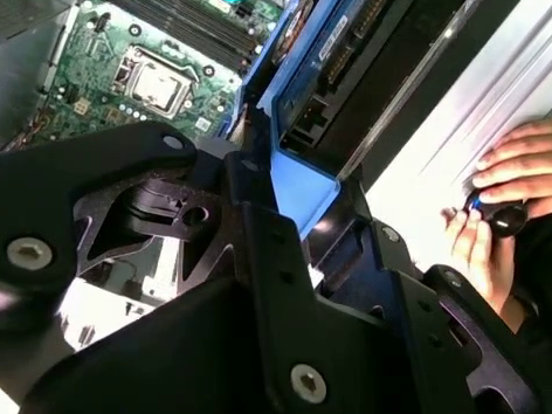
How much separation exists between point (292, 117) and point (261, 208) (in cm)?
5.4

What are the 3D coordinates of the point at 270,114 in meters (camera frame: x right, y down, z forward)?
(-0.002, -0.032, 0.156)

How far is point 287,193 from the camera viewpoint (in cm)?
14.2

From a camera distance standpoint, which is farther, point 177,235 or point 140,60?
point 140,60

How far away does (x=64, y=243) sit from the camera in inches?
2.75

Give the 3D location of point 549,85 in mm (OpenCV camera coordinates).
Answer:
(281, -125, 472)

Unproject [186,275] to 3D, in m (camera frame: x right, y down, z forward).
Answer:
(-0.021, 0.016, 0.108)

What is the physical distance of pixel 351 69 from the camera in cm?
13.4

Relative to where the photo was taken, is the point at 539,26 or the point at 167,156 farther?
the point at 539,26

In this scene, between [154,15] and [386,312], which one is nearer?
[386,312]

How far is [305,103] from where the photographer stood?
5.48 inches

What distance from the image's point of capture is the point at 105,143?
0.094 metres

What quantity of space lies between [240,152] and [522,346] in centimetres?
8.1

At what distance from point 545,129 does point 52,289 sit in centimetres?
52.3

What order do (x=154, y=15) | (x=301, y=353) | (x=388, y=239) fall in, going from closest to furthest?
1. (x=301, y=353)
2. (x=388, y=239)
3. (x=154, y=15)

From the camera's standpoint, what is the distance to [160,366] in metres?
0.065

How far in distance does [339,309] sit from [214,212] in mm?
38

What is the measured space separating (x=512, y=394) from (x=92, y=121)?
439 mm

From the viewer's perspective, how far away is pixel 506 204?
494 mm

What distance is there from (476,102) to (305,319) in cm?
46.8

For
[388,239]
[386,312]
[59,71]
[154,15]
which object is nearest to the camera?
[386,312]

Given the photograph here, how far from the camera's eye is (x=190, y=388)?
6.5 centimetres

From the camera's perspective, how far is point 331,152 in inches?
5.67
